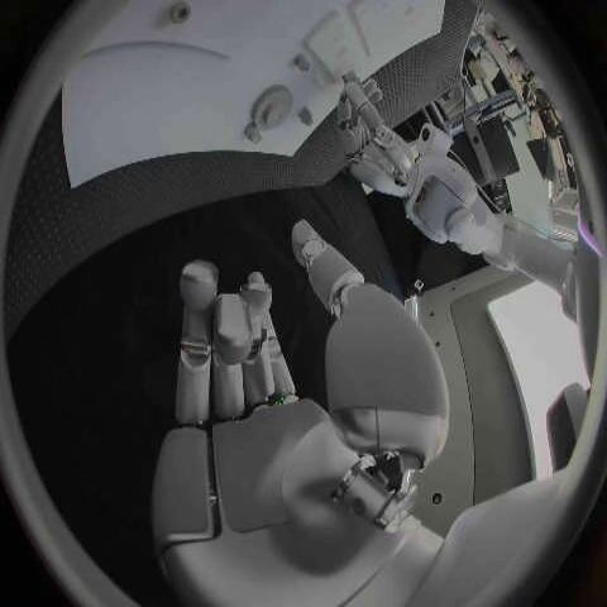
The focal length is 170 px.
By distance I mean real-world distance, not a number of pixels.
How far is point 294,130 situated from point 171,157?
0.717 ft

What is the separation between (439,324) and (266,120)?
2480mm

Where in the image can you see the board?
[165,89]

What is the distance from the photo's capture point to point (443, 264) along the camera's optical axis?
209.7 centimetres

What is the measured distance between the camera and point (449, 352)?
140.1cm

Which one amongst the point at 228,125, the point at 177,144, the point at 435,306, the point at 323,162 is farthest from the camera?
the point at 435,306

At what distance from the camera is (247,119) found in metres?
0.177

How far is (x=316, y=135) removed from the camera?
0.320 m

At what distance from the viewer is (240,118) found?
169 millimetres

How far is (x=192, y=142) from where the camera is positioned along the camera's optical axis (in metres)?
0.151

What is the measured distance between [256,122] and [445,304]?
8.944ft

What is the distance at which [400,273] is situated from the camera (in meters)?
2.393

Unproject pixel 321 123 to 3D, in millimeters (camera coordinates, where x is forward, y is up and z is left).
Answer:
(281, 302, -48)

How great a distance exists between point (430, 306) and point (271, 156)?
2739mm

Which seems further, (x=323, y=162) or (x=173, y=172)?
(x=323, y=162)

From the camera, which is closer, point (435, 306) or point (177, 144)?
point (177, 144)

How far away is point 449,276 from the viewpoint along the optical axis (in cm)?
210.0

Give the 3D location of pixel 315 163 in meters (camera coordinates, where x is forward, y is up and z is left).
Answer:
(0.464, 0.347, -0.052)
